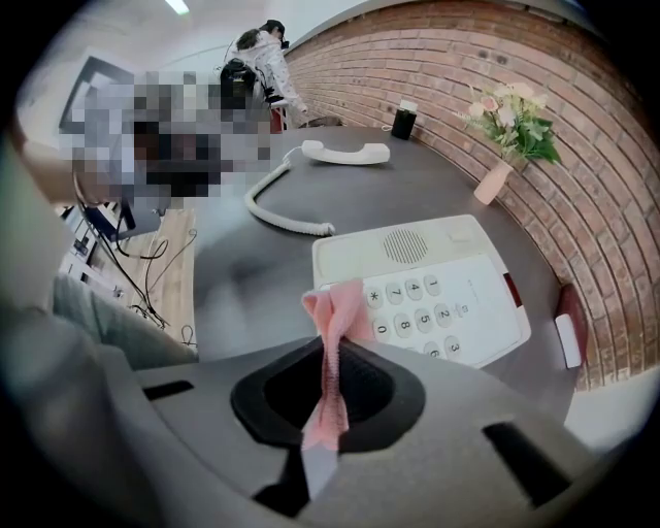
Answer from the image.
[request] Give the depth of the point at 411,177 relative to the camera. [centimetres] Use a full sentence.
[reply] The camera sees the point at 411,177 at a depth of 33.5cm.
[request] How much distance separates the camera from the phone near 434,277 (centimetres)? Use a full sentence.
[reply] In camera coordinates, the phone near 434,277 has a depth of 13.4cm.
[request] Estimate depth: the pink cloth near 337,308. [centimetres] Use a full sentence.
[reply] From where the picture was taken, the pink cloth near 337,308 is about 10.8cm away.
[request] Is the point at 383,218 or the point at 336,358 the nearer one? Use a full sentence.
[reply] Checking the point at 383,218 against the point at 336,358, the one with less depth is the point at 336,358.
